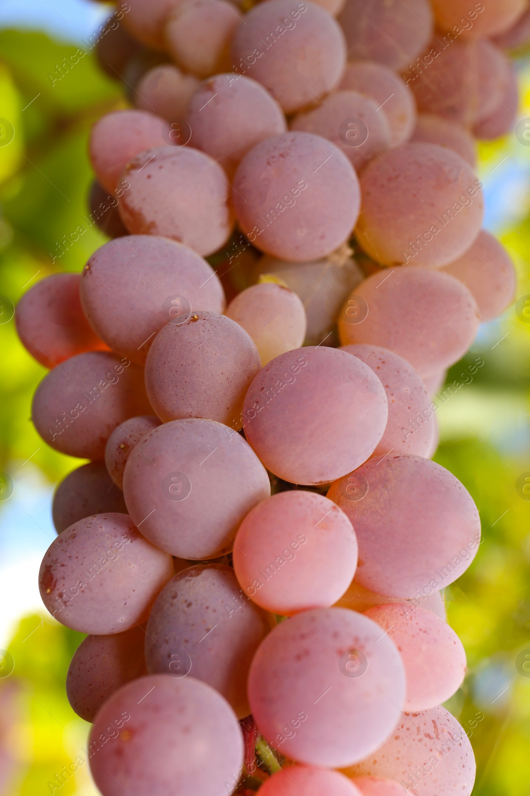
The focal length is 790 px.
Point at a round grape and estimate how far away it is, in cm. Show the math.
Position in the image: (326, 688)
Edges: (302, 761), (351, 611)
Size in pixels = sqrt((351 - 302)**2 + (761 - 611)**2) = 158 px
True size ~ 1.9 cm
Distance from the camera = focal length * true size / size in pixels = 790 * 1.9 / 158 = 9.5 cm
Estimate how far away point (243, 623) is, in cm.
10.7
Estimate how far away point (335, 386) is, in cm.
11.2
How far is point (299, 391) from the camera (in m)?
0.112
